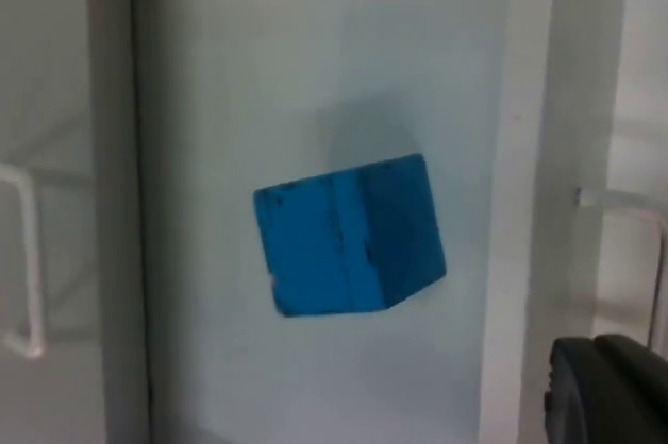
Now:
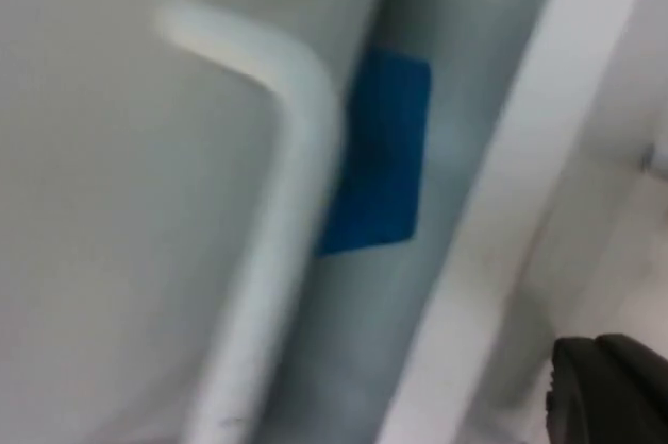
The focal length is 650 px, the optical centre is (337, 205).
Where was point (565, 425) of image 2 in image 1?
on the gripper
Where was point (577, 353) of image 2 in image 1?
on the gripper
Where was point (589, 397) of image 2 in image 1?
on the gripper
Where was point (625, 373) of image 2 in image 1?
on the gripper
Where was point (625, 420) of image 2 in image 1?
on the gripper
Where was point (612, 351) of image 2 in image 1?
on the gripper
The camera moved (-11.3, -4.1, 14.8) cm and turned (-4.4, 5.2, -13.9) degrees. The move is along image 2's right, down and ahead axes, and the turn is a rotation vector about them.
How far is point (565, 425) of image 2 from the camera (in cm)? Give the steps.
Same point in image 1: it moves with the camera, so can't triangulate
Depth ~ 11.0 cm
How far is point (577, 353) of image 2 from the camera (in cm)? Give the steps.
Same point in image 1: it moves with the camera, so can't triangulate
Depth ~ 10.8 cm
